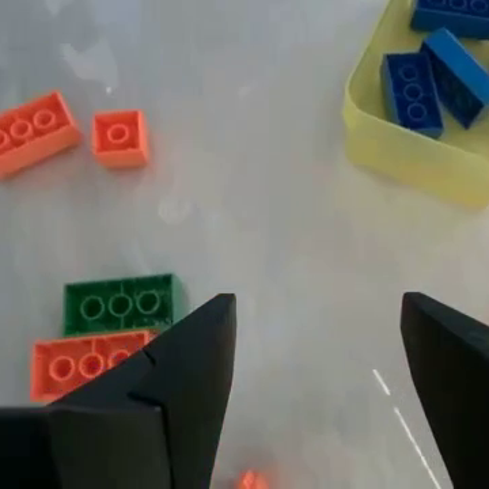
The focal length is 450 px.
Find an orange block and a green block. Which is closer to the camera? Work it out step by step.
Orange block: at (33, 131), depth ≈ 28.8 cm
Green block: at (110, 306), depth ≈ 25.5 cm
Comparison: 25.5 < 28.8
Closer: green block
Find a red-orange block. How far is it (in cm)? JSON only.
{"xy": [71, 359], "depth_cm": 24.6}
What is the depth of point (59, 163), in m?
0.306
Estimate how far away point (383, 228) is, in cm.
29.8
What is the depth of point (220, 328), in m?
0.087
